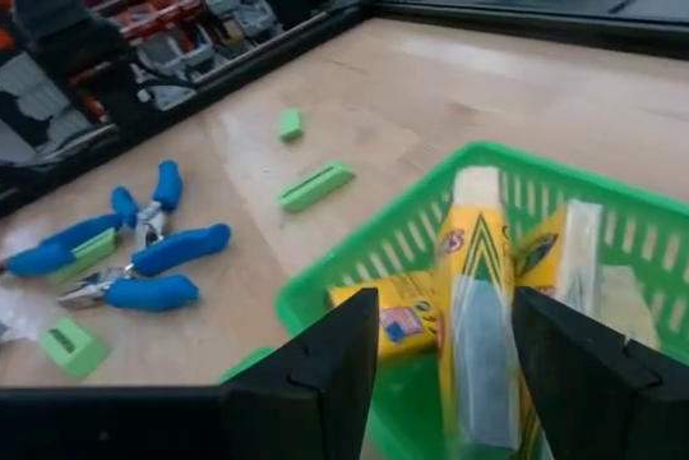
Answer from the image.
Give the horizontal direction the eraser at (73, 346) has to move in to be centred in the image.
right
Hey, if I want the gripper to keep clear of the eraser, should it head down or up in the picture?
up
